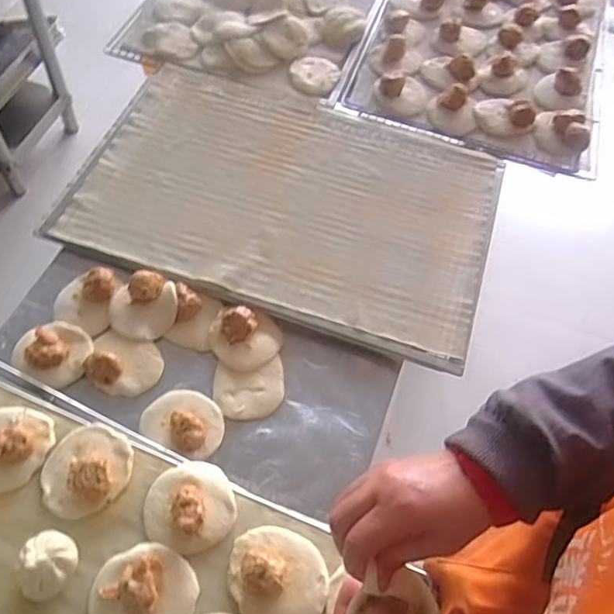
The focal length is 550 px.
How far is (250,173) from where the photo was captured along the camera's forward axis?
0.85m

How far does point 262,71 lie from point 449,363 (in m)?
0.62

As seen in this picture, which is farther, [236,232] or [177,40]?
[177,40]

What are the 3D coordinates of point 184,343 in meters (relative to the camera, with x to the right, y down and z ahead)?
(-0.159, 0.048, 0.697)

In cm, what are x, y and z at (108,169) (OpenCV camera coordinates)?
(-30.3, -21.0, 82.2)

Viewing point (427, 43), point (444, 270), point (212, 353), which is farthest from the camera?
point (427, 43)

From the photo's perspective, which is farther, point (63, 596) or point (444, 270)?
point (444, 270)

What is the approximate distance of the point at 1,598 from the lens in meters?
0.50

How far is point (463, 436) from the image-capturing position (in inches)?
16.53

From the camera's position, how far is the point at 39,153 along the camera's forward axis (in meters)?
1.88

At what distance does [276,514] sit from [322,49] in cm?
84.9

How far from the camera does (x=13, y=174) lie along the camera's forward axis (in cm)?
168.7

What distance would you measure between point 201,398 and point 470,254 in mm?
428

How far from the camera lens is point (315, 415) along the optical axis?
665 millimetres

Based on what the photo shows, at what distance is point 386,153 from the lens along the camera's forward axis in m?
0.91

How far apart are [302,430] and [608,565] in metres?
0.40

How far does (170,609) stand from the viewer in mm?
496

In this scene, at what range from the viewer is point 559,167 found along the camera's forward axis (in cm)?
93.8

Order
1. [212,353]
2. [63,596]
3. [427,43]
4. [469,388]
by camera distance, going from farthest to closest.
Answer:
[469,388], [427,43], [212,353], [63,596]

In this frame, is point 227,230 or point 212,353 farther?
point 227,230

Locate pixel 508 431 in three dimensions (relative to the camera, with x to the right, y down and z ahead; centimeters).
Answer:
(13.9, 8.7, 39.4)

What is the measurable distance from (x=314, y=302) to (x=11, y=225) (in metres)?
1.45

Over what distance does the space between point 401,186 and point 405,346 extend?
28.6 centimetres
